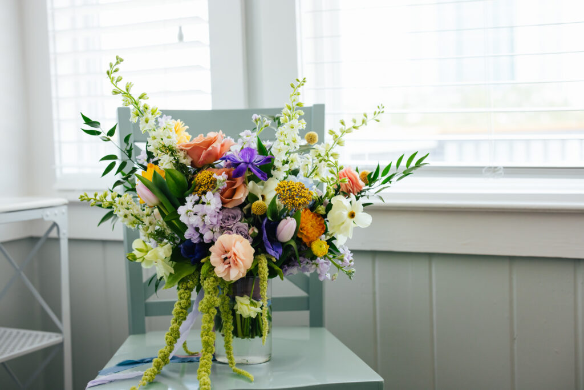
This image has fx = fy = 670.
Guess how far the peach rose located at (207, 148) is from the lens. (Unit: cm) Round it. It's 115cm away.
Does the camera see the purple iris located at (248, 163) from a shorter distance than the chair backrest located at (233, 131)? yes
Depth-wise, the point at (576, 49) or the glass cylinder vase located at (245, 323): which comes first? It looks like the glass cylinder vase located at (245, 323) is nearer.
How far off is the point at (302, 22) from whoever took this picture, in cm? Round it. I'd estimate 173cm.
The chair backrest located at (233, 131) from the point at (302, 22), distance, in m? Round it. Estimated: 0.39m.
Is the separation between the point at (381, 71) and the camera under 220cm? yes
